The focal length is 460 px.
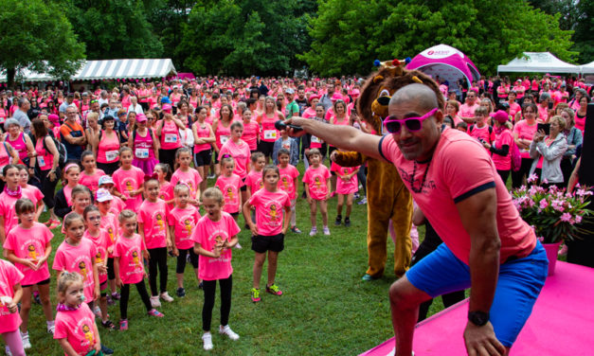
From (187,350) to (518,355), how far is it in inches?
117

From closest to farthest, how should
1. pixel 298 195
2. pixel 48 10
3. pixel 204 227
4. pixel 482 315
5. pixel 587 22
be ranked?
pixel 482 315 → pixel 204 227 → pixel 298 195 → pixel 48 10 → pixel 587 22

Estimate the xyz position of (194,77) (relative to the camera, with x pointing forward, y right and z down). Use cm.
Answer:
(4247, -940, -927)

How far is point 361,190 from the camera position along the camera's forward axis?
10414 mm

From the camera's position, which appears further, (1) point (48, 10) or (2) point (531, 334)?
(1) point (48, 10)

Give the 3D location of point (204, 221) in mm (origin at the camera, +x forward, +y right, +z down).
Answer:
(4762, -956, 444)

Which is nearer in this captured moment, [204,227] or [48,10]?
[204,227]

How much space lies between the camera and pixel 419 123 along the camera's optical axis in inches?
93.4

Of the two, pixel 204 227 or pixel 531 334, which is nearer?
pixel 531 334

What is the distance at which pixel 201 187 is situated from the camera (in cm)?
946

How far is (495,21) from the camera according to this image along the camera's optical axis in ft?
94.2

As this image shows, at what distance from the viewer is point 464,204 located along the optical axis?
85.7 inches

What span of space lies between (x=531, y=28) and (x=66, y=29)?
1189 inches

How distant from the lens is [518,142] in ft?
28.5

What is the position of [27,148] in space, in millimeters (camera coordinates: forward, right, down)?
(8203, -4789, -529)

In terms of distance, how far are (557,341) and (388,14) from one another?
1165 inches

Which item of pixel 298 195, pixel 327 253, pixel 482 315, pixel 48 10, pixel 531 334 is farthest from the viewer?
pixel 48 10

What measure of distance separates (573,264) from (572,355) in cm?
254

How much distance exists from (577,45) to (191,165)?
51.3 meters

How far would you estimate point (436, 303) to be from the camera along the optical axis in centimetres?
538

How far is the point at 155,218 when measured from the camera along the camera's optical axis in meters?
5.53

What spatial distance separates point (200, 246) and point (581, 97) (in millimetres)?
9556

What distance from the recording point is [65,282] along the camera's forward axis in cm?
372
